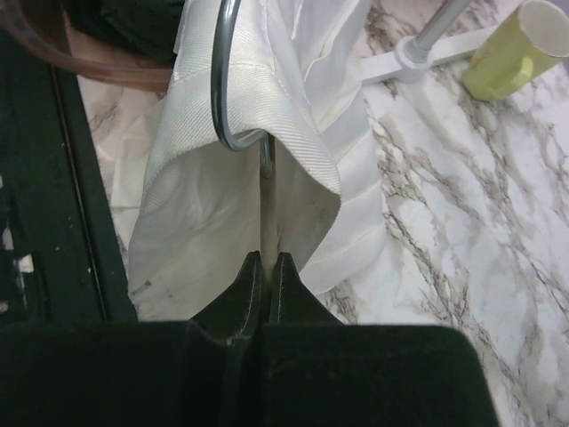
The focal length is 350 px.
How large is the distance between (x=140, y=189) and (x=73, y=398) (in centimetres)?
36.8

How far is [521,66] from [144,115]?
0.439 m

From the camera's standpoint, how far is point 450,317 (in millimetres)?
406

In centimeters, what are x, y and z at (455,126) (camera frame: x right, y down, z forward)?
(23.6, -12.4, 48.4)

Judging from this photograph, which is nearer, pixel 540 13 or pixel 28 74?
pixel 28 74

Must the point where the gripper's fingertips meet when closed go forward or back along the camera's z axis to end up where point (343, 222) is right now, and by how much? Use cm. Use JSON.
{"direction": "forward", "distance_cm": 19.3}

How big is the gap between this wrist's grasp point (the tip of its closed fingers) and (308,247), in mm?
17

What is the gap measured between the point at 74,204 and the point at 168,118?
0.984ft

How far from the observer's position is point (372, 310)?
0.388 metres

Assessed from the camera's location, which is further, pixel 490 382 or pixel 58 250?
pixel 490 382

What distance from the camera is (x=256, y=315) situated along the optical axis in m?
0.084

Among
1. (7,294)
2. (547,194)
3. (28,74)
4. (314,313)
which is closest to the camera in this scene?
(314,313)

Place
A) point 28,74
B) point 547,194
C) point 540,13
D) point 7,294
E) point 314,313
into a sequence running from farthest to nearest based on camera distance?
point 547,194, point 540,13, point 28,74, point 7,294, point 314,313

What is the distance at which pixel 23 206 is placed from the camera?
1.116 ft

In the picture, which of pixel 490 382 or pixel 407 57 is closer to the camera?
pixel 490 382

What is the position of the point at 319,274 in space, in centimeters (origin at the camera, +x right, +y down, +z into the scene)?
(3.3, 6.0, 35.7)

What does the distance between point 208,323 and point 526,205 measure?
1.735 ft

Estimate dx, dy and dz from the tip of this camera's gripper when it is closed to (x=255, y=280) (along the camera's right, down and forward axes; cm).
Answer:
(-0.4, 0.1, -3.9)

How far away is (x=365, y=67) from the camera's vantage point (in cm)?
45.2

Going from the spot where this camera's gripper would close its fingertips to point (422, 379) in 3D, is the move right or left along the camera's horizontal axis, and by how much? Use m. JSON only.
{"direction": "right", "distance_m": 0.018}

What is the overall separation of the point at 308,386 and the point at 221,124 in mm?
82

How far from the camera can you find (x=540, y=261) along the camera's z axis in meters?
0.454

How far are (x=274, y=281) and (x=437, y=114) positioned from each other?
1.506ft

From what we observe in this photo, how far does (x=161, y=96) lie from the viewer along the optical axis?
0.403 m

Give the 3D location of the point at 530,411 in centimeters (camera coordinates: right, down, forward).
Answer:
(27.9, 22.5, 39.6)

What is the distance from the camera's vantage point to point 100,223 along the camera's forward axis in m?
0.353

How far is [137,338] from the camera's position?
34 millimetres
